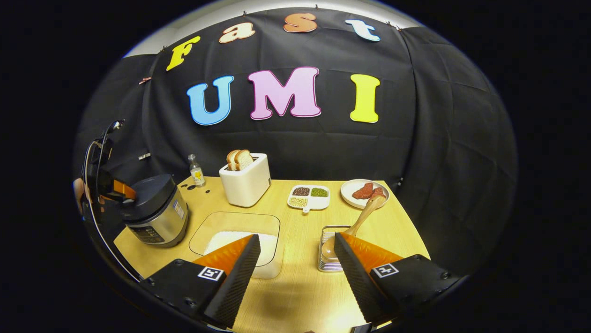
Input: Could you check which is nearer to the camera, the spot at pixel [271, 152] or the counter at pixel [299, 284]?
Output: The nearer one is the counter at pixel [299, 284].
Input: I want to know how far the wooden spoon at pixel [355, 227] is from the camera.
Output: Estimated at 9.9 inches.
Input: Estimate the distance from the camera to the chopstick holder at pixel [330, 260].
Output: Estimated at 9.4 inches.
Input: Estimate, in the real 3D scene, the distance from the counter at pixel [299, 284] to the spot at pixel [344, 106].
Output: Roughly 31.8 inches.
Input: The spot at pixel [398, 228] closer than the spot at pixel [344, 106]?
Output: Yes
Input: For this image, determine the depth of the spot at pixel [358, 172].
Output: Roughly 32.0 inches.
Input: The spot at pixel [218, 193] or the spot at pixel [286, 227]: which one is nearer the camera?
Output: The spot at pixel [286, 227].
